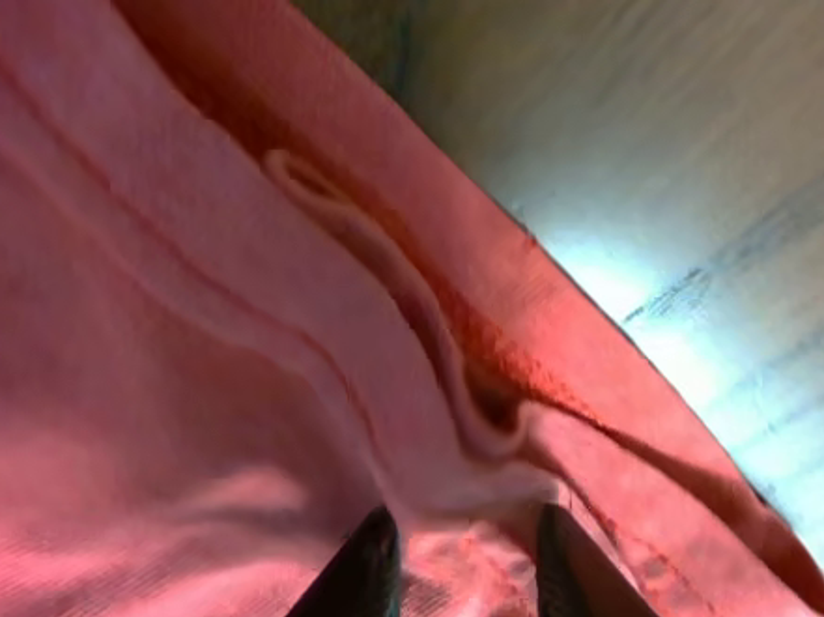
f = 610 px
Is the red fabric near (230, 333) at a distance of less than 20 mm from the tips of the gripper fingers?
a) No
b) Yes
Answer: a)
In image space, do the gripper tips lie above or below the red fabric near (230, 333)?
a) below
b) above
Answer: a)
